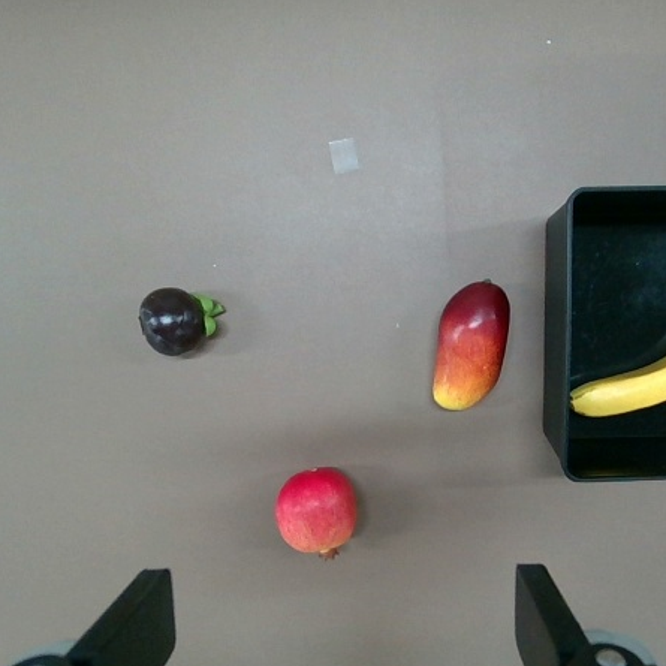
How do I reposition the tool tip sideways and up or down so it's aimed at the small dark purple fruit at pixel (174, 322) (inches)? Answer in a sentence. You'd go 7.0 inches to the left and 2.5 inches up.
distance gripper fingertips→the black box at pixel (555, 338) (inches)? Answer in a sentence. The black box at pixel (555, 338) is 15.7 inches away.
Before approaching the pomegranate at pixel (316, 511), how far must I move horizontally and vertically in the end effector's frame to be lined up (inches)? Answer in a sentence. The alignment correction needed for the pomegranate at pixel (316, 511) in the tool frame is 2.1 inches to the left and 4.2 inches down.
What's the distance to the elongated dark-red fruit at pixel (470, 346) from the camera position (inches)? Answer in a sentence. It's about 20.3 inches away.
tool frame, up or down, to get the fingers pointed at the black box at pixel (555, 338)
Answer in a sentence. For pointing at the black box at pixel (555, 338), the required vertical shift in the gripper's own frame is up.
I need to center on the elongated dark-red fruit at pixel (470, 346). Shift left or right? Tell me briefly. Right, that's it.
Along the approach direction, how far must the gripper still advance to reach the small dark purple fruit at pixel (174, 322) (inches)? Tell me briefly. Roughly 14.2 inches ahead of the tips.
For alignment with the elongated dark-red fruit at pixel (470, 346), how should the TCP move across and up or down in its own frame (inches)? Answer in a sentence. To line the gripper up with the elongated dark-red fruit at pixel (470, 346) in its own frame, it should move 3.4 inches to the right and 1.7 inches up.
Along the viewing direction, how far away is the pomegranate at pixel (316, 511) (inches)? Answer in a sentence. The depth is 20.8 inches.
